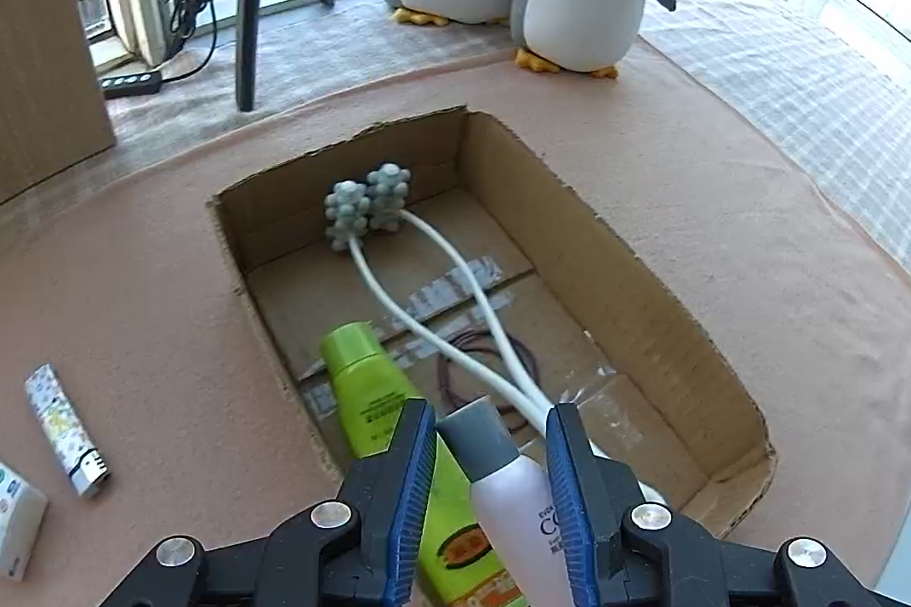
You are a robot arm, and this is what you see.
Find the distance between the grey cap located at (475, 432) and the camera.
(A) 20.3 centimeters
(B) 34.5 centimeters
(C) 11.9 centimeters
(C)
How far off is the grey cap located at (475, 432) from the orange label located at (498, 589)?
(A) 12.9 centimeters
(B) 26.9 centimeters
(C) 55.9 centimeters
(A)
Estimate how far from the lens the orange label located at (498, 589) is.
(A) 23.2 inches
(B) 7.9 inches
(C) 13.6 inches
(B)
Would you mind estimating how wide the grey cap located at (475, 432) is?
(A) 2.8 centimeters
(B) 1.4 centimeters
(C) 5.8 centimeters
(B)
